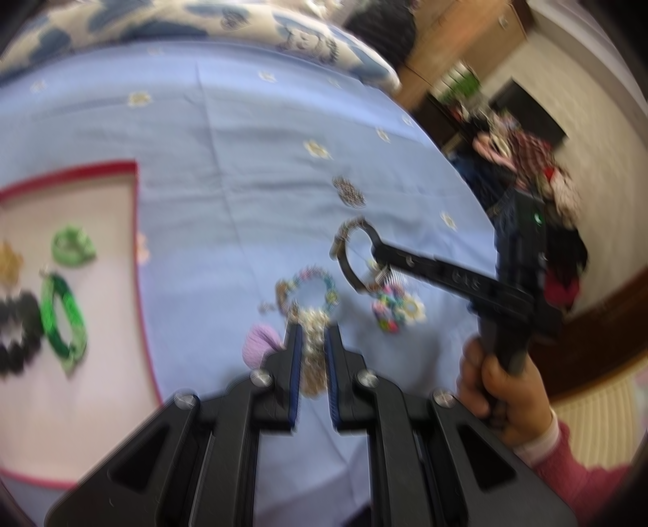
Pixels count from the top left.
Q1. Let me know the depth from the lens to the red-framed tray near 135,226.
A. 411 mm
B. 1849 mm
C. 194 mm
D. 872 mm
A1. C. 194 mm

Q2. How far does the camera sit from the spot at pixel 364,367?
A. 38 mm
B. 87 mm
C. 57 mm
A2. B. 87 mm

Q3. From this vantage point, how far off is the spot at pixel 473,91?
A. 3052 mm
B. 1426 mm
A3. B. 1426 mm

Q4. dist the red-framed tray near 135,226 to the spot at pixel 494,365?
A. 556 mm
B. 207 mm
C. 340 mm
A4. C. 340 mm

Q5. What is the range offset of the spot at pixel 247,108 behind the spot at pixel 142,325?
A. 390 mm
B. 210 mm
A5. B. 210 mm

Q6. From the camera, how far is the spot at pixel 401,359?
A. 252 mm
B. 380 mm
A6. A. 252 mm

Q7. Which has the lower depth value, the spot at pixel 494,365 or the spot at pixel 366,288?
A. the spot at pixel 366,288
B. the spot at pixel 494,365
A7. B. the spot at pixel 494,365

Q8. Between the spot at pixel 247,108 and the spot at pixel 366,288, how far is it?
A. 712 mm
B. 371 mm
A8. B. 371 mm

